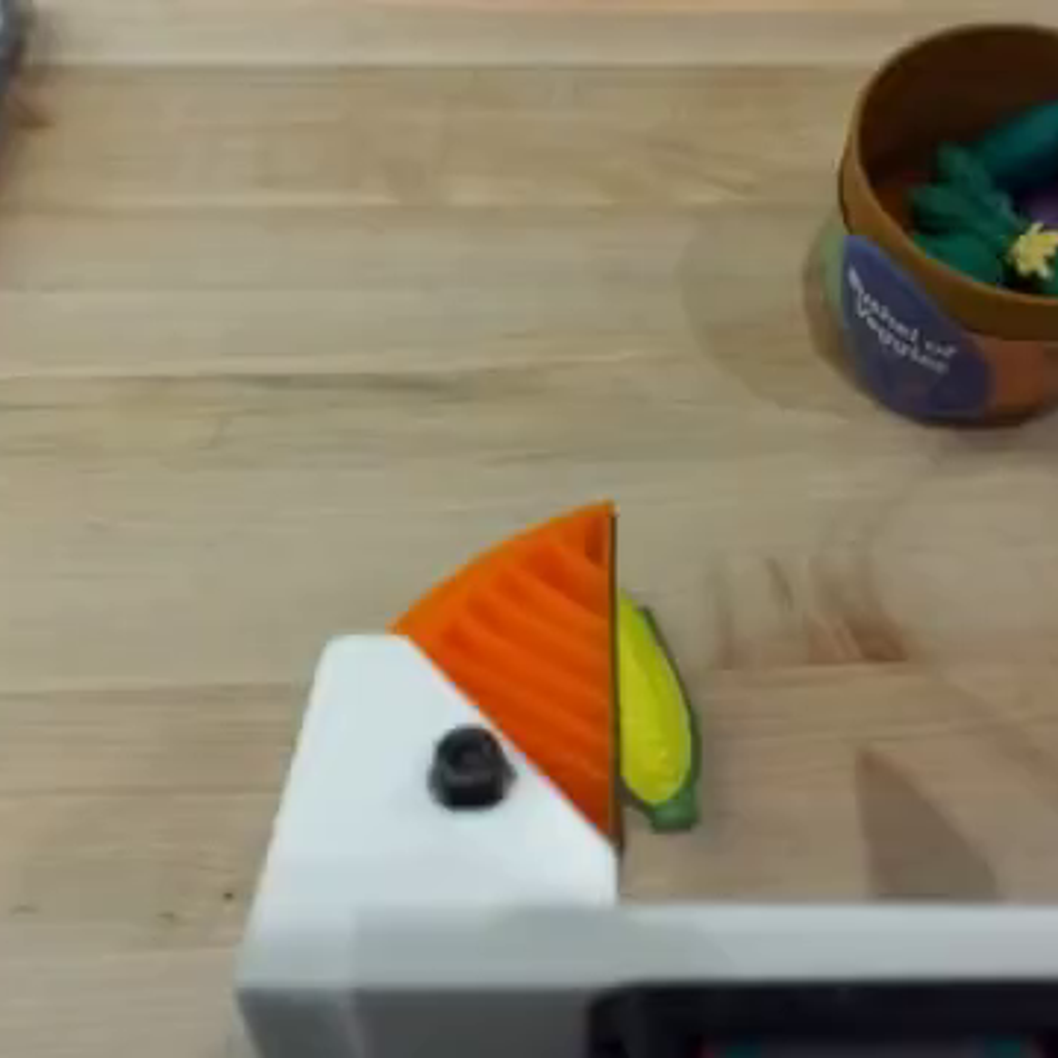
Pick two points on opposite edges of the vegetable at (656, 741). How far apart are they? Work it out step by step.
Real size ≈ 8.0 cm
Edges: (656, 621), (656, 830)
Size in the image = 830 − 621 = 209 px
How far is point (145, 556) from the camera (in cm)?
43.1
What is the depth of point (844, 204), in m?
0.42
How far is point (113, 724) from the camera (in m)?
0.40
